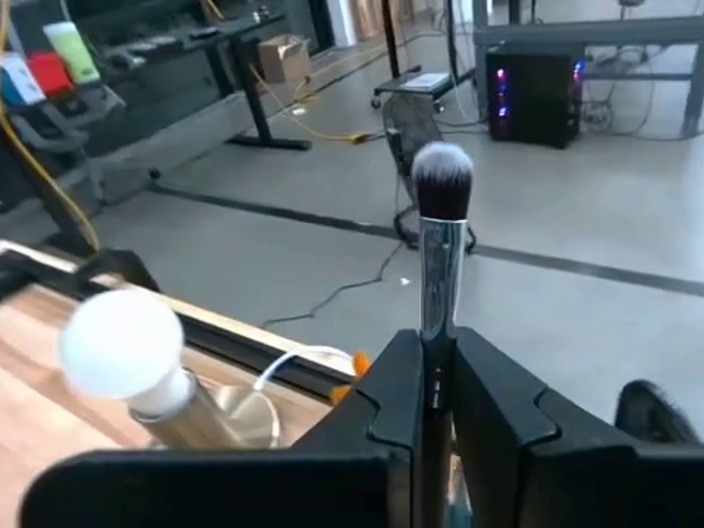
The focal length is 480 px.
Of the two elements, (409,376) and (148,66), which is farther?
(148,66)

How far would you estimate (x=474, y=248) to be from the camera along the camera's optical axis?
1890mm

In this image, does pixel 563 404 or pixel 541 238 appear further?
pixel 541 238

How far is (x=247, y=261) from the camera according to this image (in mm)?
2124

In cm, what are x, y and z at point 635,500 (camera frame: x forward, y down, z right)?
(3.5, 1.8, 2.2)

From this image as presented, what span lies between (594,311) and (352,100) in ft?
8.938

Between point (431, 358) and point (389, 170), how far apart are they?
8.351ft

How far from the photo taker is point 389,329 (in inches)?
63.44

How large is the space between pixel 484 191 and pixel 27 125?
2303 mm

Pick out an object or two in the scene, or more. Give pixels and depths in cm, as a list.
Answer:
- silver ferrule [437, 301]: 9.7 cm

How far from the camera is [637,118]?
2.473m

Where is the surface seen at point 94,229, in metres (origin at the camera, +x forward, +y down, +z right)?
(2.712, -0.189, -1.395)

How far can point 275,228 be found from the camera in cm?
231.7

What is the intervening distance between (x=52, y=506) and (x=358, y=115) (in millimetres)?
3506

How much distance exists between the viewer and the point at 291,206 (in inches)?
97.14

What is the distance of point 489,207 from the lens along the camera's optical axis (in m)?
2.118

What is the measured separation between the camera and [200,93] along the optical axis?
12.472 ft

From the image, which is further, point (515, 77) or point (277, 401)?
point (515, 77)
